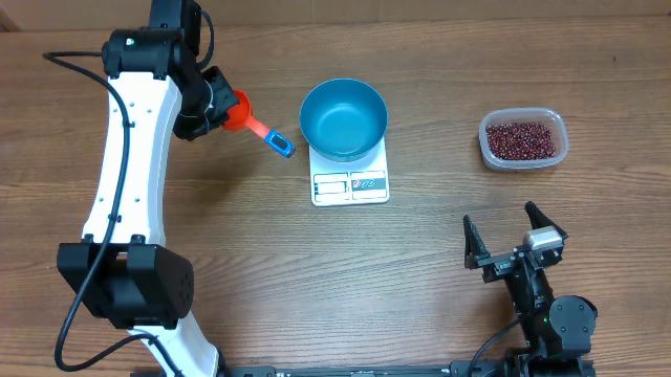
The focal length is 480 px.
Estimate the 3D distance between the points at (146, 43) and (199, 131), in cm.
19.8
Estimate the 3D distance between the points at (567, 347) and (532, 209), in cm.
22.8
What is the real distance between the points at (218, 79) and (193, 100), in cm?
8.5
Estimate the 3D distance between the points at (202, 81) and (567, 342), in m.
0.560
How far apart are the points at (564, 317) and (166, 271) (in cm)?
46.8
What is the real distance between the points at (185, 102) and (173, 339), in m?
0.287
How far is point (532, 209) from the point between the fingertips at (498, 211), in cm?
5.0
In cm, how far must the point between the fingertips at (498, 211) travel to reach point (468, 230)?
5.7
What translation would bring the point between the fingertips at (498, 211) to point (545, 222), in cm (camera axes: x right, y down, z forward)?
5.8, 1.5, -3.6
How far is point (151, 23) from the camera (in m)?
0.565
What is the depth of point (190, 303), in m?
0.526
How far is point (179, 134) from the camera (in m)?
0.674
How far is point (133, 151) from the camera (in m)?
0.463
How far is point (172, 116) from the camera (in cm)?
51.2
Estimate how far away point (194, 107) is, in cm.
63.0
